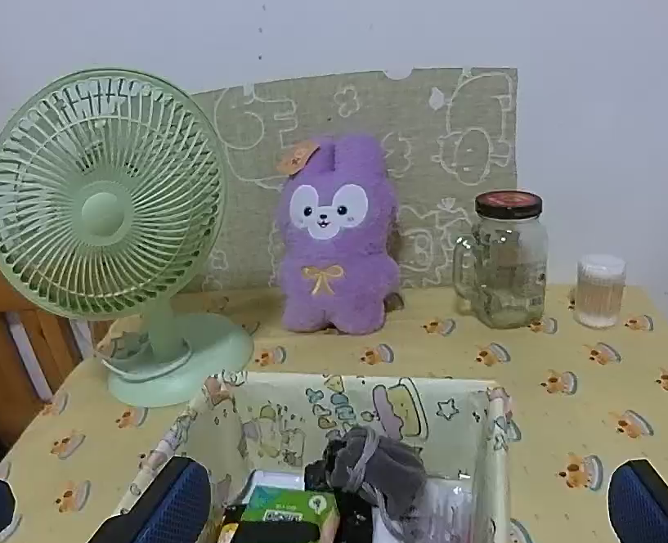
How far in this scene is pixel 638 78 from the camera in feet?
1.67

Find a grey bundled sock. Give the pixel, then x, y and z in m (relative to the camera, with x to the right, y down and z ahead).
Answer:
(367, 468), at (0.017, 0.111, 0.268)

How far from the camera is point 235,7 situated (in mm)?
559

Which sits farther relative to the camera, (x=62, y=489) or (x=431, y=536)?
(x=62, y=489)

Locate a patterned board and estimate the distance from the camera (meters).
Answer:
(461, 121), 0.574 meters

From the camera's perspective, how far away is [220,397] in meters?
0.34

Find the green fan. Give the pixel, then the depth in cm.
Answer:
[109, 219], 37.0 cm

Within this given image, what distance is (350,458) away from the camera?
271 millimetres

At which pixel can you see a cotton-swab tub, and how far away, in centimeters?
(600,289), 49.6 centimeters

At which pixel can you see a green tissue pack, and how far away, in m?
(281, 527), 0.250 m

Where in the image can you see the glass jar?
(506, 260)

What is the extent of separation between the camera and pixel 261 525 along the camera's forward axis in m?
0.26

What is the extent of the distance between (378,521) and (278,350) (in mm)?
307

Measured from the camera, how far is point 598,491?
0.30m

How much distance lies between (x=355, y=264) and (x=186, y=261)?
0.19 m

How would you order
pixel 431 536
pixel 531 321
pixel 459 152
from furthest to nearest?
pixel 459 152, pixel 531 321, pixel 431 536

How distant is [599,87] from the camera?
0.53 metres

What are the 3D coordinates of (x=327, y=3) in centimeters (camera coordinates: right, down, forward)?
(-1.8, -32.1, 54.4)

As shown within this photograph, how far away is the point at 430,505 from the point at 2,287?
2.593 feet

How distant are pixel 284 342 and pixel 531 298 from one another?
0.927ft

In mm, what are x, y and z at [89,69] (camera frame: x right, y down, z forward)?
(-195, -160, 340)

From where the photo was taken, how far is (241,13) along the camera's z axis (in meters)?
0.56

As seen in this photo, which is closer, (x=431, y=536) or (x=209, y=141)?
(x=431, y=536)
